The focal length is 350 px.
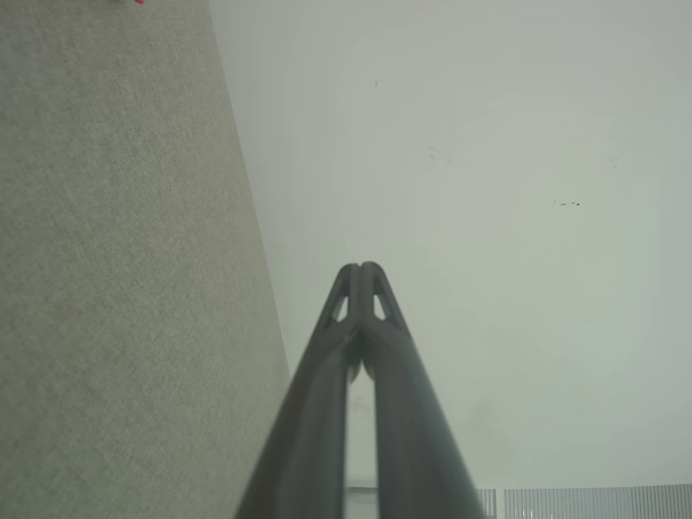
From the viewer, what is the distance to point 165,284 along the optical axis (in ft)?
0.769

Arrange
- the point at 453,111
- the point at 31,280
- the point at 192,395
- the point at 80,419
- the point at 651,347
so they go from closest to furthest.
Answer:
1. the point at 31,280
2. the point at 80,419
3. the point at 192,395
4. the point at 453,111
5. the point at 651,347

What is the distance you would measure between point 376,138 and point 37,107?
0.453 metres

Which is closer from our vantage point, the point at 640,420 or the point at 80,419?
the point at 80,419

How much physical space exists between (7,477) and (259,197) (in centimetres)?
51.4

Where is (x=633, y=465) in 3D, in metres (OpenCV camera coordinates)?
(0.789, 0.570, 0.893)

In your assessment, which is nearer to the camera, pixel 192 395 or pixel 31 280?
pixel 31 280

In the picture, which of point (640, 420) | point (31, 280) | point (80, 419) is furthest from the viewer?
point (640, 420)

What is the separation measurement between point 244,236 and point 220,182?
0.210 ft

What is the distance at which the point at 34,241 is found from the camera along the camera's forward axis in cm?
15.1

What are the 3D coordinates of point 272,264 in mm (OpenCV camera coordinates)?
(-141, 10, 697)

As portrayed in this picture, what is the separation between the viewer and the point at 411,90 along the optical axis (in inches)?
19.85

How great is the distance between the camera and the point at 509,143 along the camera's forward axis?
0.526 meters

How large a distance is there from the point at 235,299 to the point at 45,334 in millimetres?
181

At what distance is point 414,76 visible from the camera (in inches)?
19.46

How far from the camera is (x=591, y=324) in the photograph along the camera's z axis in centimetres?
67.7

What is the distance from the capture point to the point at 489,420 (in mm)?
863

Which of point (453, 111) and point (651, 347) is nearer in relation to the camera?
point (453, 111)

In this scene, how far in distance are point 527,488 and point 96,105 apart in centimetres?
126.5

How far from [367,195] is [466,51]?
260 millimetres

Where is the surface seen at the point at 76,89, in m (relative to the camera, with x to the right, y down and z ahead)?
(-0.125, -0.079, 0.168)

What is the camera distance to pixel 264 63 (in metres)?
0.503

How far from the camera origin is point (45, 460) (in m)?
0.157
